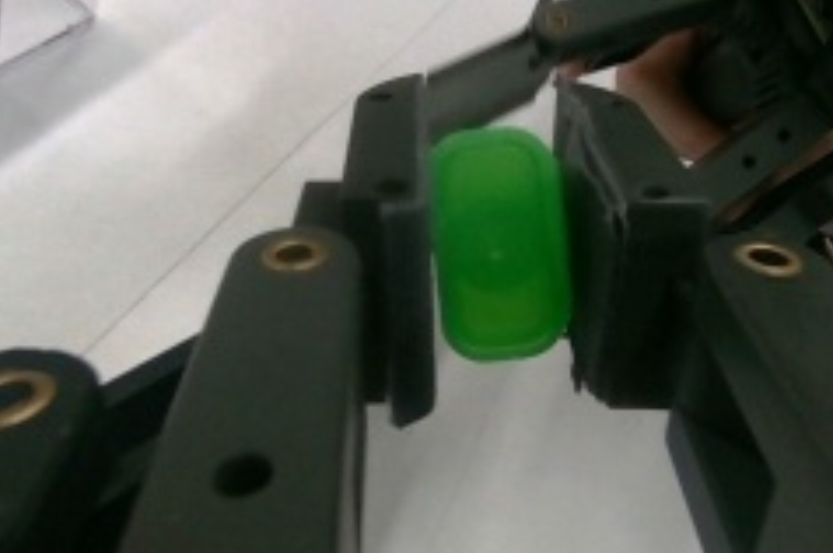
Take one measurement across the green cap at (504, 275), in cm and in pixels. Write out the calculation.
True size: about 3.1 cm
Edges: (486, 127), (515, 360)
Size in the image = sqrt((515 - 486)^2 + (360 - 127)^2) = 235 px
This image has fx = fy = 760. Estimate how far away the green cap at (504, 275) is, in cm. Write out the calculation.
Distance = focal length * true size / size in the image = 760 * 3.1 / 235 = 10.0 cm
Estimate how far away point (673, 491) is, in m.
0.23
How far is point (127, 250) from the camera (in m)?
0.19
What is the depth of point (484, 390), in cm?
21.9
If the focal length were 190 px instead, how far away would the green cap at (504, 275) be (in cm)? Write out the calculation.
Distance = focal length * true size / size in the image = 190 * 3.1 / 235 = 2.5 cm
